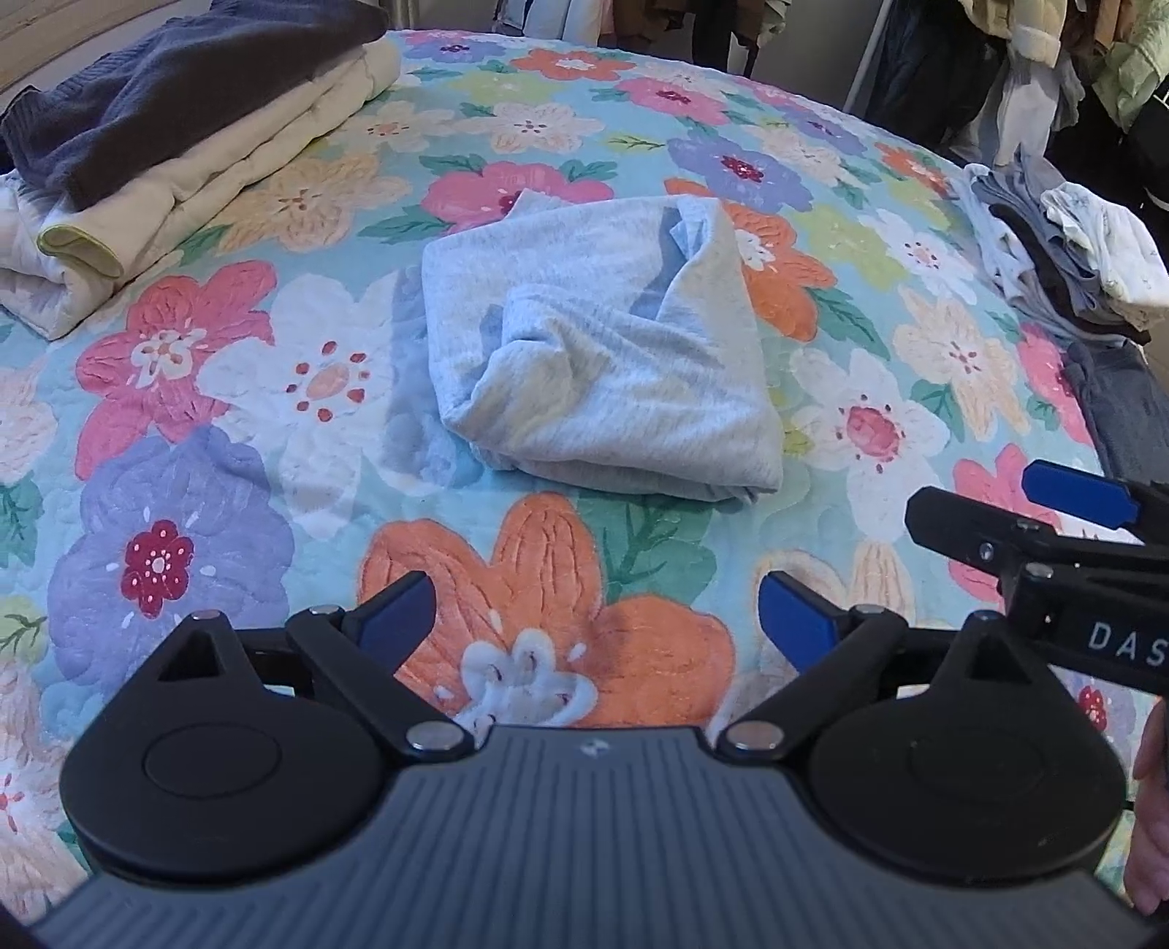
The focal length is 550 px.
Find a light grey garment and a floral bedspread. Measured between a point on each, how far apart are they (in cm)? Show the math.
Light grey garment: at (606, 351), depth ~ 24.6 cm
Floral bedspread: at (220, 409), depth ~ 24.7 cm
Difference across the image ~ 21.0 cm
Depth difference = 24.7 - 24.6 = 0.1 cm
Distance = sqrt(difference across the image**2 + depth difference**2) = sqrt(21.0**2 + 0.1**2) = 21.0 cm
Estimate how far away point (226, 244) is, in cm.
32.0
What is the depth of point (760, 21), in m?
0.87
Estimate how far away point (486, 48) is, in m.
0.67
